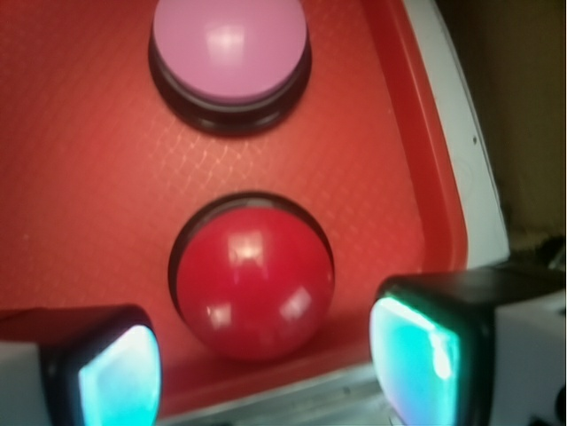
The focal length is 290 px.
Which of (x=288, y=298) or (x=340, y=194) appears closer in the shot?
(x=288, y=298)

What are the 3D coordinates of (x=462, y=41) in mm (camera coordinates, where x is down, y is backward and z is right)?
(-122, -188, 134)

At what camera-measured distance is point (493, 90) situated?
181 millimetres

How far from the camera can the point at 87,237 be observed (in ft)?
0.53

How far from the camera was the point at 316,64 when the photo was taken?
17.6cm

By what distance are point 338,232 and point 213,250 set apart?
7.8cm

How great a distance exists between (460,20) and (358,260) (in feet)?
0.59

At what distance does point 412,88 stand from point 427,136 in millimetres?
30

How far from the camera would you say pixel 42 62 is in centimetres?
15.8

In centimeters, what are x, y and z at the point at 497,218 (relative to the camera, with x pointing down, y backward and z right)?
(0.1, -19.4, 16.0)

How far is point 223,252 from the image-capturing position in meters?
0.14

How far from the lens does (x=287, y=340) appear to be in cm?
14.5

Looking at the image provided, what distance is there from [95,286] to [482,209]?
25.1 cm

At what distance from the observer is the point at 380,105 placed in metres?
0.18

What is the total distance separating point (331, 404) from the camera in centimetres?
16.7

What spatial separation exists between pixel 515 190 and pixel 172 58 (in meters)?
0.22

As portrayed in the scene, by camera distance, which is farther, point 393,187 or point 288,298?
point 393,187

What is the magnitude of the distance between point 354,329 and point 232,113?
141mm

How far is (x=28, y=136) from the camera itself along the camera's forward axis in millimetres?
158

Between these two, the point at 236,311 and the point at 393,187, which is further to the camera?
the point at 393,187

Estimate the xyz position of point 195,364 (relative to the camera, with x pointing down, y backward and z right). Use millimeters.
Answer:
(86, -167, -43)
